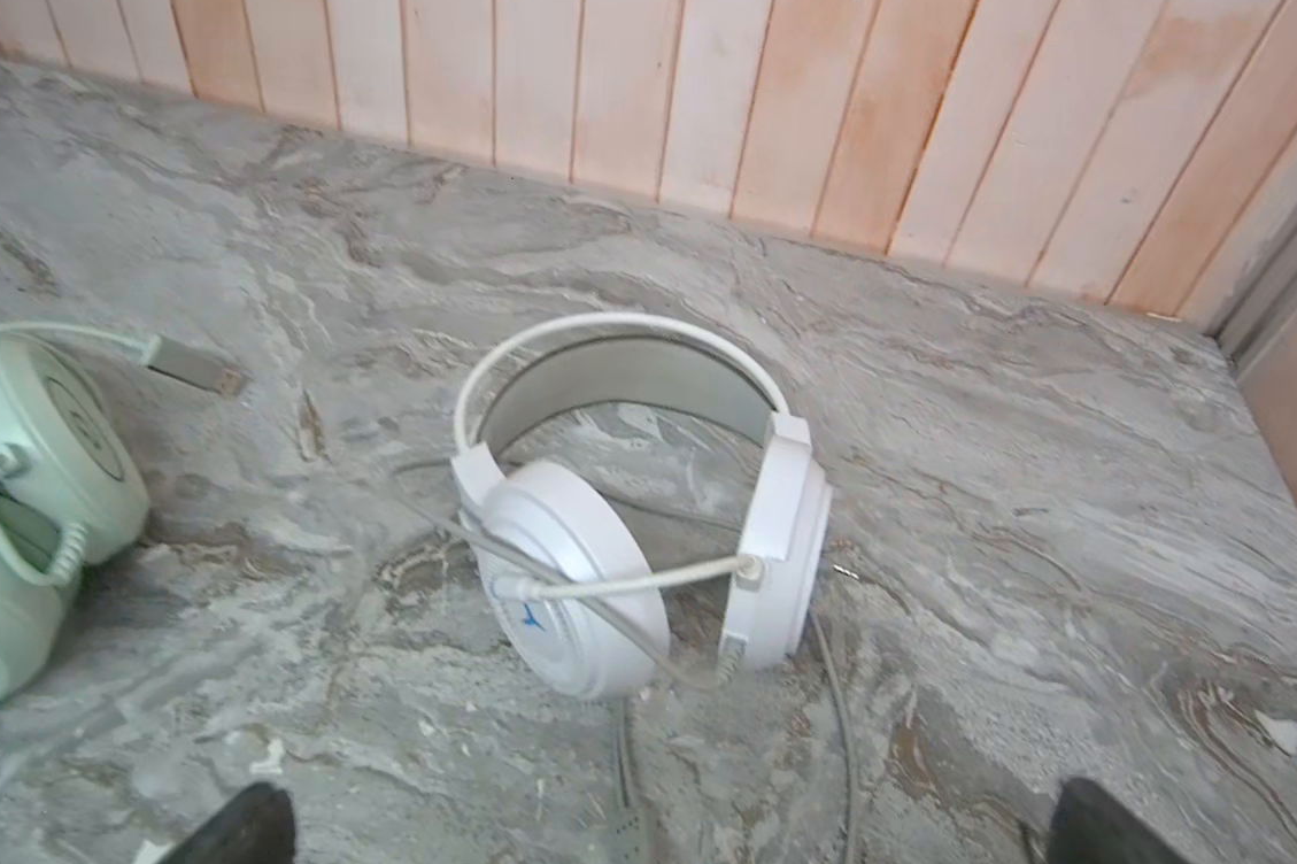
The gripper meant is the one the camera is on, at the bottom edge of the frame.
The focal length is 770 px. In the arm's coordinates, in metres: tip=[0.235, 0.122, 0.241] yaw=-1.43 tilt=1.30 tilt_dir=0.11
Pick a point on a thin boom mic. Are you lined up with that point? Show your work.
Thin boom mic: at (641, 585)
Where the gripper would land if it went straight down: below the picture
Gap right in the picture ~ 0.007 m
Gap up in the picture ~ 0.114 m
Picture right, in the arm's axes = (cos(yaw), sin(yaw)) = (cos(-1.43), sin(-1.43)) = (0.140, -0.990)
Picture up, in the arm's axes = (-sin(yaw), cos(yaw)) = (0.990, 0.140)
Move = gap right * picture right + gap up * picture up = 0.007 * (0.140, -0.990) + 0.114 * (0.990, 0.140) = (0.114, 0.009) m
Goal = tip + move = (0.235, 0.122) + (0.114, 0.009) = (0.349, 0.131) m
Length of the move = sqrt(0.114**2 + 0.009**2) = 0.114 m
Lined up (within 0.02 m)? 0.114 >= 0.02, so no
